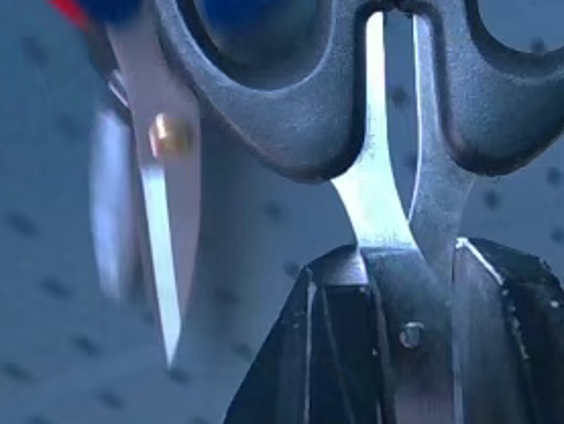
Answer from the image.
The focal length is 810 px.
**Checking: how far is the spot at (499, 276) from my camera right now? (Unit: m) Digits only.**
0.088

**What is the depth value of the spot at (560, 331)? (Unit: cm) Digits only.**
7.8

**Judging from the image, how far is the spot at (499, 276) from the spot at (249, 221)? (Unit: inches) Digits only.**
6.9

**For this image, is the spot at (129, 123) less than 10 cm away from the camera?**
nope

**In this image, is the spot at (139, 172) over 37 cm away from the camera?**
nope

